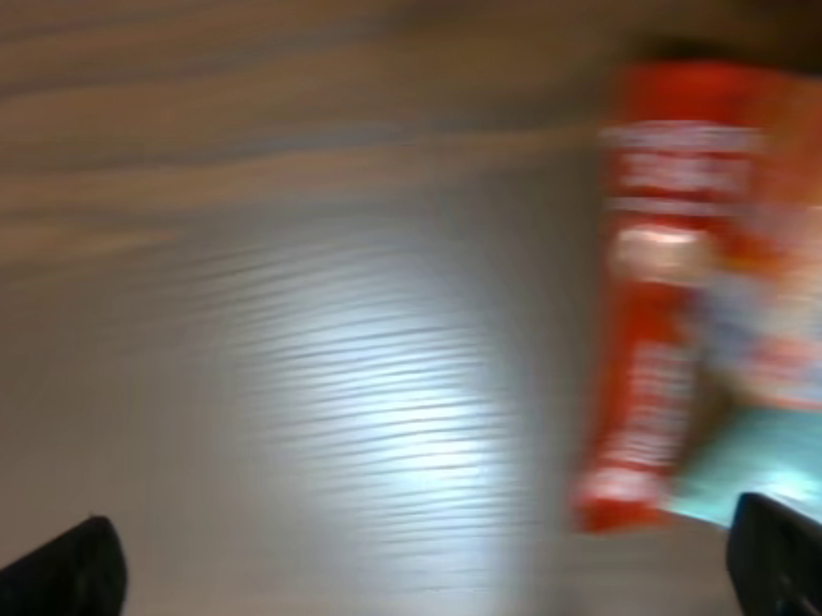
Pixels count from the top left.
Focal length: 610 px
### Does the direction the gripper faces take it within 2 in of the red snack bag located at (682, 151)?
No

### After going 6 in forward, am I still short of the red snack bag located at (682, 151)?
No

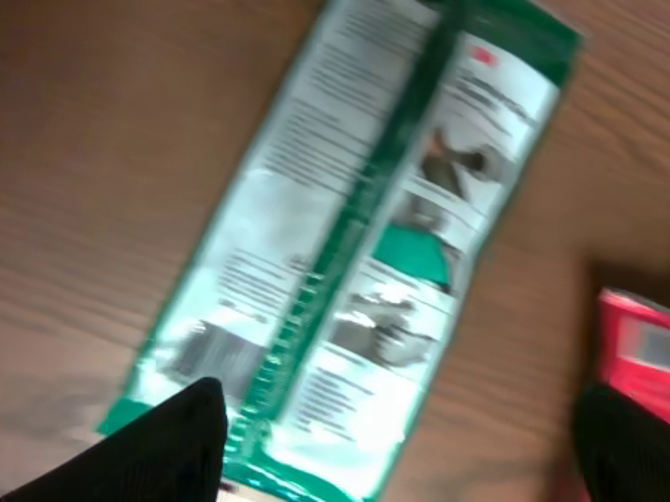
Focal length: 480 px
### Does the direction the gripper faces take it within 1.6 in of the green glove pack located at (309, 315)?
No

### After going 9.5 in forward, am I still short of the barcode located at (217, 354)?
No

